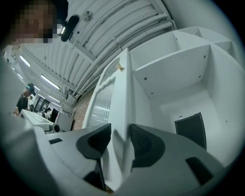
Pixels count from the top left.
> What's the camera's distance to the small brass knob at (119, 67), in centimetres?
18.2 centimetres.
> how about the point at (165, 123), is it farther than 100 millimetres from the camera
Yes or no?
Yes.
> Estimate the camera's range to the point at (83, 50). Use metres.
1.023 metres.
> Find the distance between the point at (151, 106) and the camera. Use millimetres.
340 millimetres.
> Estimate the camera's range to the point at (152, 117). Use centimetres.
30.4 centimetres.
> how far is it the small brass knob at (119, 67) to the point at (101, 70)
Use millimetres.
1270 millimetres.
